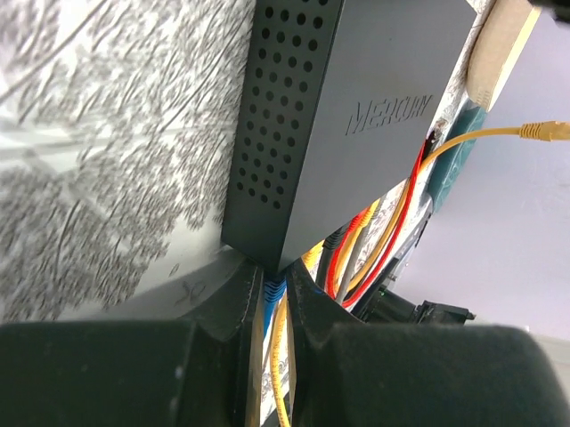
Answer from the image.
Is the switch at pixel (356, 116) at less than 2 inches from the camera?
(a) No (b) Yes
a
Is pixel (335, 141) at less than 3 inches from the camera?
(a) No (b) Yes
a
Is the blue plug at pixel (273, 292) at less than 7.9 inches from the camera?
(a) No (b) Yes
b
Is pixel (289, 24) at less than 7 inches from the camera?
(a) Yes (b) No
a
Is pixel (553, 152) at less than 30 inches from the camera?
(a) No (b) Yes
b
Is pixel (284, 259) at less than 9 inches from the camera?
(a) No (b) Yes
b
